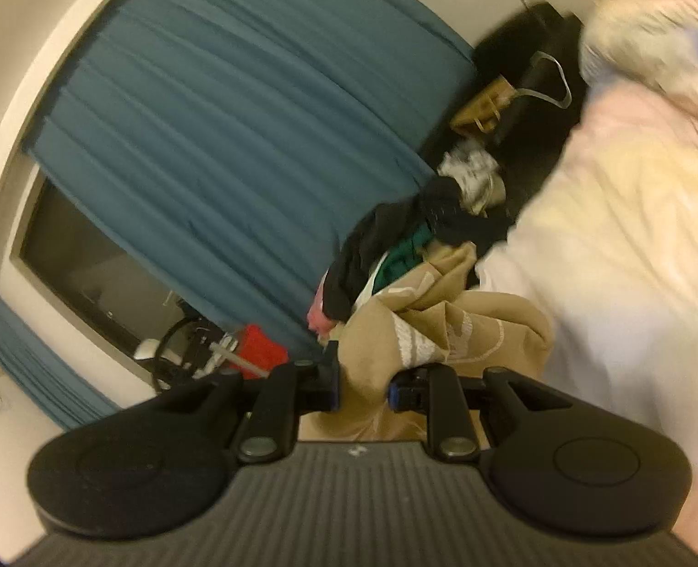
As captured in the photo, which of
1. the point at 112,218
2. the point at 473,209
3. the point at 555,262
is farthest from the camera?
the point at 112,218

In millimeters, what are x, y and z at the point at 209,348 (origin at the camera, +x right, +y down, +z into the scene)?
(-504, 236, 1141)

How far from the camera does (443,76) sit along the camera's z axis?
1.387 meters

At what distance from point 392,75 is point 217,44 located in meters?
0.833

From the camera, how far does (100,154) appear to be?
1.186 metres

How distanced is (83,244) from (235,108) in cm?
125.5

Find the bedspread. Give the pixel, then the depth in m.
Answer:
(629, 213), 0.281 m

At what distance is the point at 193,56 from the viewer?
1.164m

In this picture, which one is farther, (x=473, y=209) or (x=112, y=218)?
(x=112, y=218)

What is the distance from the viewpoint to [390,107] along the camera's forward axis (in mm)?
1389

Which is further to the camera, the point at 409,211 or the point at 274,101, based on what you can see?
the point at 274,101

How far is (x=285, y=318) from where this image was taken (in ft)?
4.885

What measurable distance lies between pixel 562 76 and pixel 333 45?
101.7 cm

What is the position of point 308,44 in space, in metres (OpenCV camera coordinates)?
(-0.190, -1.072, 1.245)

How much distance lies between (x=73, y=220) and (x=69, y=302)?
524 mm

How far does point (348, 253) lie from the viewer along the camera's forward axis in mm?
1095

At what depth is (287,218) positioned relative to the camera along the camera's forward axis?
143.0cm

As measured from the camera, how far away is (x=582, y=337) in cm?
27.4
